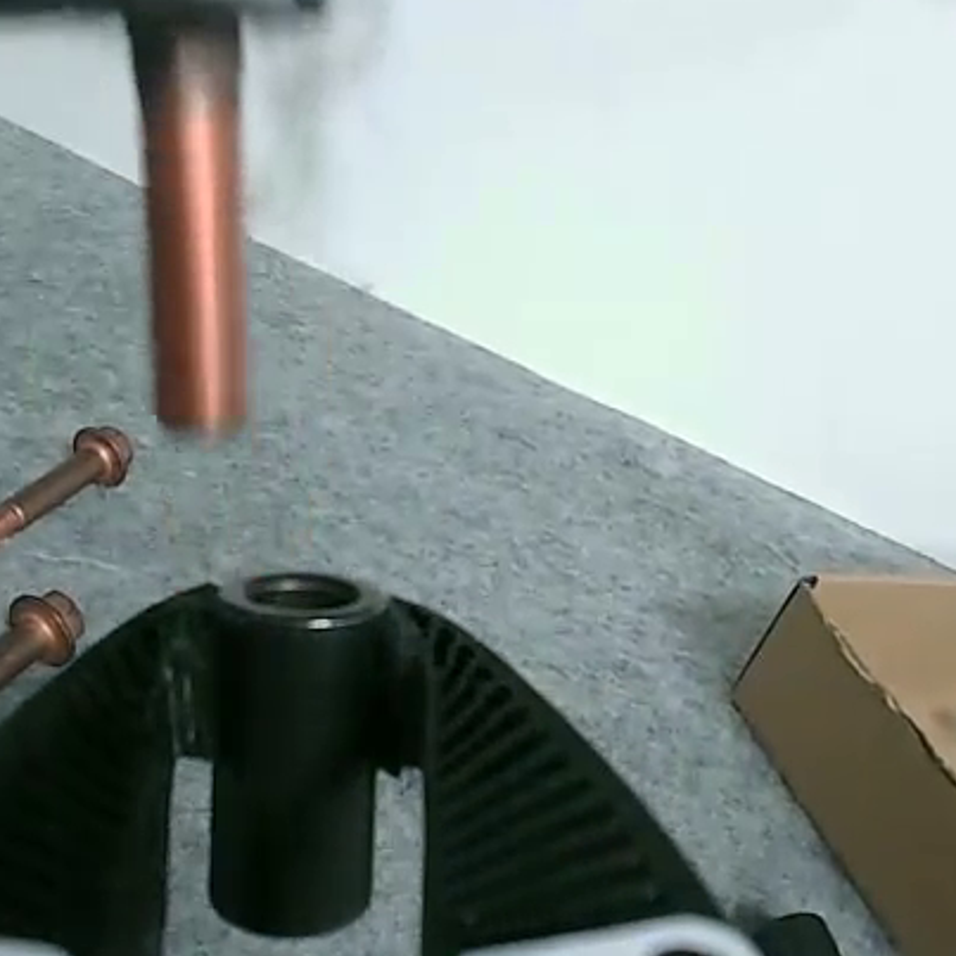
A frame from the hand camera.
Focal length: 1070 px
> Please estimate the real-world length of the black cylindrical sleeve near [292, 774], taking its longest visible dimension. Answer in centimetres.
3.9 centimetres
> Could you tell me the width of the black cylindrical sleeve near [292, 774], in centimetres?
1.7 centimetres
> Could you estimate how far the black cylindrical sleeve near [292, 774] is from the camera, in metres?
0.114 metres
